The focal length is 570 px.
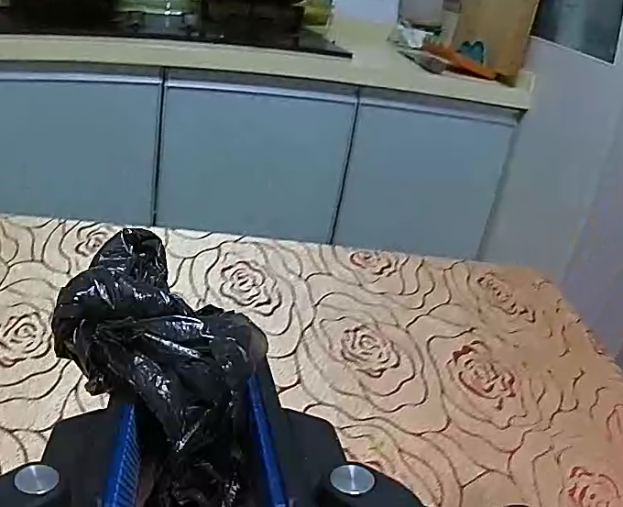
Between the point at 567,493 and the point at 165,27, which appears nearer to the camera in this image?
the point at 567,493

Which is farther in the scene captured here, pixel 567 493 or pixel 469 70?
pixel 469 70

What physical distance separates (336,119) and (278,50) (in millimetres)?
167

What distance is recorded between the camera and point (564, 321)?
532 mm

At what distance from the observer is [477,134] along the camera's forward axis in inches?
44.84

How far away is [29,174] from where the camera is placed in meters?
0.941

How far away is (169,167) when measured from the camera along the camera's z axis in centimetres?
100.8

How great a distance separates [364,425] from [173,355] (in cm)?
27.7

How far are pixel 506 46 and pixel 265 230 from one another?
2.135 feet

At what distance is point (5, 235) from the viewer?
47.6cm

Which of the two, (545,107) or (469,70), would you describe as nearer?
(545,107)

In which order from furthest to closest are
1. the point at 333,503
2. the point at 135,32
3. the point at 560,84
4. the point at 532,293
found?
the point at 560,84, the point at 135,32, the point at 532,293, the point at 333,503

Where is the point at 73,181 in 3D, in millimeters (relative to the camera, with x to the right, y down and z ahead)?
(-435, -133, 970)

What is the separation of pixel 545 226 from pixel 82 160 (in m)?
0.910

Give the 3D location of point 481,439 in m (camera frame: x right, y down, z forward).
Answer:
(0.123, 0.128, 0.370)

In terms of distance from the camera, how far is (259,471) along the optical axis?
0.087m

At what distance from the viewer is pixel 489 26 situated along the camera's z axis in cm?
116.3

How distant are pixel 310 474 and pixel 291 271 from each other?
17.30 inches

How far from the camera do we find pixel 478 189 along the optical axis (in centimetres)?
120.6

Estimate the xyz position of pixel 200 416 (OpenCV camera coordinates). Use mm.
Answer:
(-21, 32, 106)

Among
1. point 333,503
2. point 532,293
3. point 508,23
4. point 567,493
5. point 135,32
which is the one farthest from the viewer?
point 508,23

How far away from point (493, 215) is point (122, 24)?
0.894 m

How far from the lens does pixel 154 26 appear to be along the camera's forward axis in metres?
1.019
